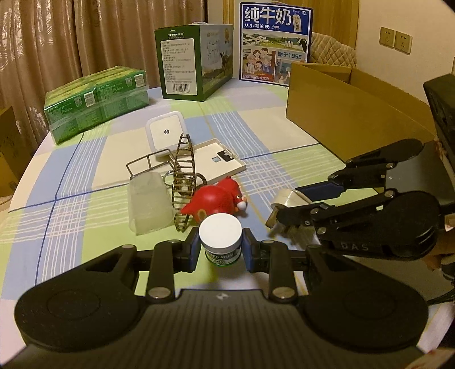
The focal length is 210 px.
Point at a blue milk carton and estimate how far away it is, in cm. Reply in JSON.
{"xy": [274, 42], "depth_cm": 54.0}
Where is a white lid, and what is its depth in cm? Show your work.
Position in the image: (220, 237)
Endpoints: (199, 233), (241, 233)
Apparent size = 241 - 199 = 42 px
Physical size: about 2.9 cm
Depth = focal length * physical size / apparent size = 210 * 2.9 / 42 = 14.5 cm
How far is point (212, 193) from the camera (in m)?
0.22
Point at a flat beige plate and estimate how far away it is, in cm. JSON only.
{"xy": [215, 163], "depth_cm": 32.0}
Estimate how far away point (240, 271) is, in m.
0.19
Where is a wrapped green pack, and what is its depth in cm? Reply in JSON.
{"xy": [96, 99], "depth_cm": 39.6}
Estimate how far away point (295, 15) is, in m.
0.46
